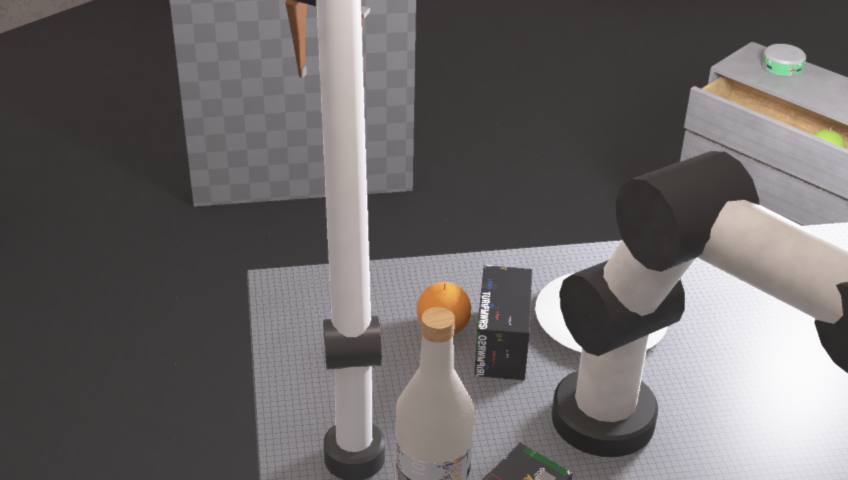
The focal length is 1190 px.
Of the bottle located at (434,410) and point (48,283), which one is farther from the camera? Point (48,283).
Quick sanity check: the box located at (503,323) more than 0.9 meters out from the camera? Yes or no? Yes.
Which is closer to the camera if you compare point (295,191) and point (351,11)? Point (351,11).
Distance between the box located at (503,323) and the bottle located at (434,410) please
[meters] 0.32 meters.
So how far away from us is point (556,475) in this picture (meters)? 1.29 meters.
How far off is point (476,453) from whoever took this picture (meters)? 1.36 meters.
